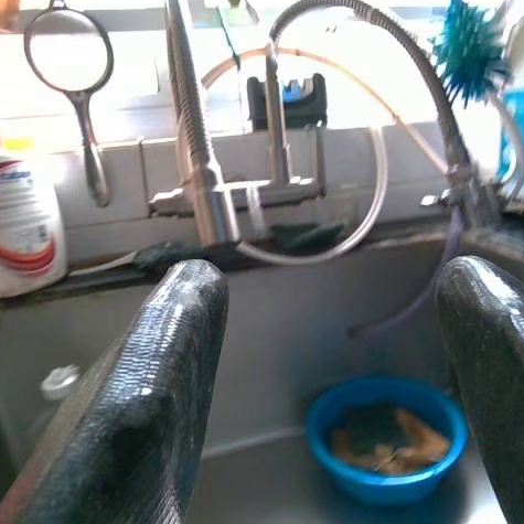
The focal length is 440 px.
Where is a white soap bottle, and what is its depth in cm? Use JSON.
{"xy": [4, 221], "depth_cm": 39.6}
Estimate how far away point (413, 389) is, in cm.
50.1
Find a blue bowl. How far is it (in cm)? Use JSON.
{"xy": [372, 488], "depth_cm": 39.7}
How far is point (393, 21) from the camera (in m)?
0.349
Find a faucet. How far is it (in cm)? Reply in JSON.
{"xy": [215, 198], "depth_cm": 25.3}
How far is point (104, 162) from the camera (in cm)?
46.0
